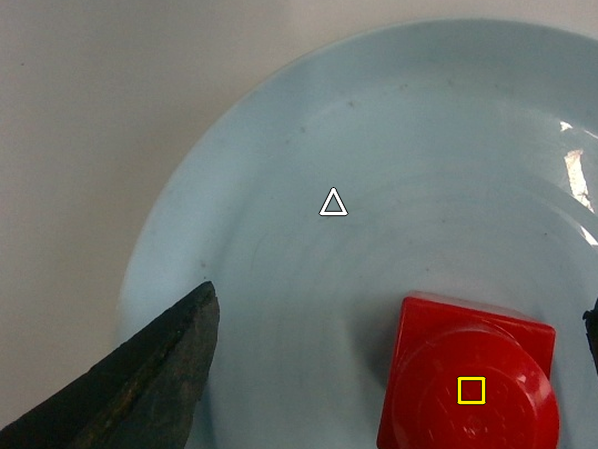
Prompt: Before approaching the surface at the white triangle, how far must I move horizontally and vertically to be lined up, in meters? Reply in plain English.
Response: I'd say 0.018 meters to the left and 0.005 meters up.

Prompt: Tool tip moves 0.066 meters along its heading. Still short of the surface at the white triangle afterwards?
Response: No.

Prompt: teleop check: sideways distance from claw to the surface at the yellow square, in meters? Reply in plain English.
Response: Around 0.011 meters to the right.

